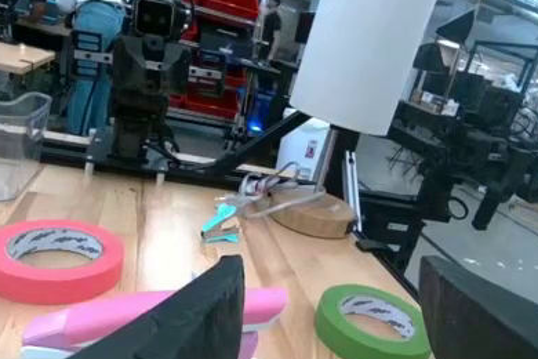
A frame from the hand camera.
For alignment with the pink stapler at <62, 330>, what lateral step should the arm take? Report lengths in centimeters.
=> 16 centimeters to the left
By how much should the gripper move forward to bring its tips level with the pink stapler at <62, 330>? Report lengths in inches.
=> 6 inches
